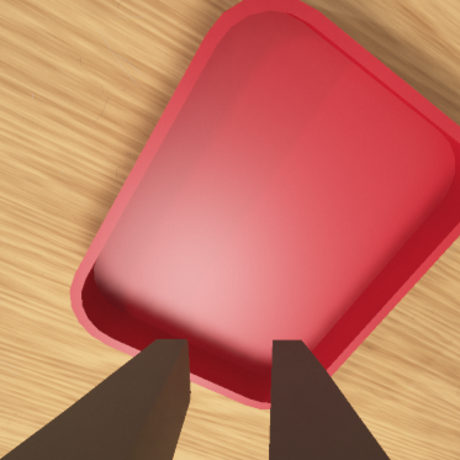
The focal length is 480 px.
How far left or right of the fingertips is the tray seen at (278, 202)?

Right 10mm

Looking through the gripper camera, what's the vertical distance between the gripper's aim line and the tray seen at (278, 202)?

Up 17mm

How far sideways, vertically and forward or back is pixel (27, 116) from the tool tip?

Left 91mm / up 54mm / forward 111mm

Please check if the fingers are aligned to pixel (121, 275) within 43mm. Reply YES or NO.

NO

